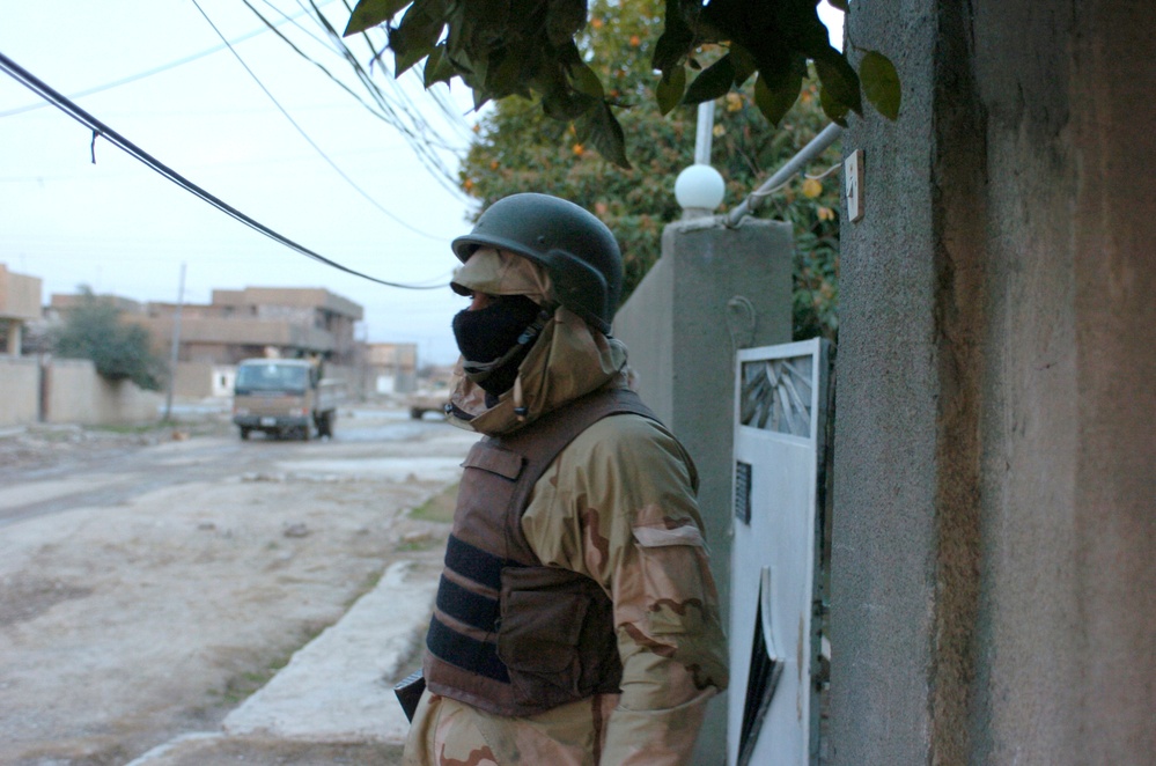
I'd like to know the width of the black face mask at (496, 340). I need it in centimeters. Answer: It's about 16.4 cm across.
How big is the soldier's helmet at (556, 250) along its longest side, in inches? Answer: around 10.8 in
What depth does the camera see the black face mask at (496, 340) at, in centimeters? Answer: Roughly 235.4 cm from the viewpoint.
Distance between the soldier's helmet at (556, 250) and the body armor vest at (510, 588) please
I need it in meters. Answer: Straight line: 0.584 m.
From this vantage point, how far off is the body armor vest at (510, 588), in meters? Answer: About 2.240 m from the camera.
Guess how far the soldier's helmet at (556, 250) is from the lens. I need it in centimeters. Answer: About 239.2 cm.
